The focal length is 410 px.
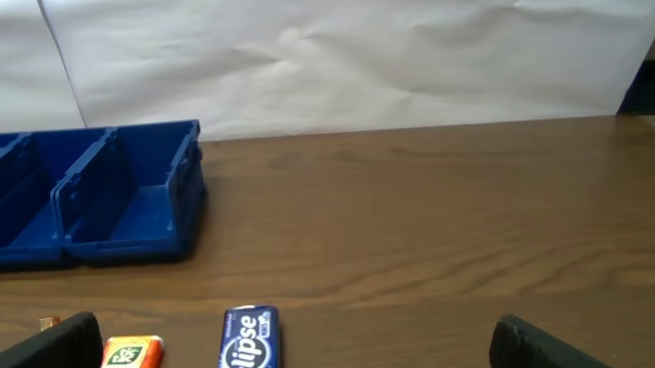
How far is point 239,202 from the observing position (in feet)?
1.528

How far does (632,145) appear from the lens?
1.901 feet

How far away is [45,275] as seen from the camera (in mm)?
358

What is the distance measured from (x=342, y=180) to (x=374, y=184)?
0.038 m

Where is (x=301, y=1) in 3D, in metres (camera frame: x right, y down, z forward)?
(-0.034, -0.232, 0.525)

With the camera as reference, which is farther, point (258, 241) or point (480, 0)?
point (480, 0)

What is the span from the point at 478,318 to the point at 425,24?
1.318ft

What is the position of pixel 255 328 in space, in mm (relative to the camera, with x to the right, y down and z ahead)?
(-49, 99, 279)

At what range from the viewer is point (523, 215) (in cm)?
43.7

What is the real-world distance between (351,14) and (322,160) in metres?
0.193

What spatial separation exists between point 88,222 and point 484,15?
548 millimetres

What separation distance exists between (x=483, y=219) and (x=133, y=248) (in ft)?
1.111

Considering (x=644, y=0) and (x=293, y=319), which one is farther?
(x=644, y=0)

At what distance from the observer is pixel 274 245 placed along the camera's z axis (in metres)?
0.396

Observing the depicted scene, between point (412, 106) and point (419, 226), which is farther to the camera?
point (412, 106)

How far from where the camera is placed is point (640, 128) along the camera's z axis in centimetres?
62.5

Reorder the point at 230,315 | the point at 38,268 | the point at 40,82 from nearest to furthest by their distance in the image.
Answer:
the point at 230,315 → the point at 38,268 → the point at 40,82

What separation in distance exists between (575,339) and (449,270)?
101 millimetres

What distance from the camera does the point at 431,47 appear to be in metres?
0.581

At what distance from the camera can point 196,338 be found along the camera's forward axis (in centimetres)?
30.0

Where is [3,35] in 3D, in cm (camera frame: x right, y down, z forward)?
(-42.0, -19.3, 50.4)

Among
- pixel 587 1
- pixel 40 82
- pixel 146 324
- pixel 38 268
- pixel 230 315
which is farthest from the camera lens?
pixel 587 1

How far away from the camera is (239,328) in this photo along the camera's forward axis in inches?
10.94
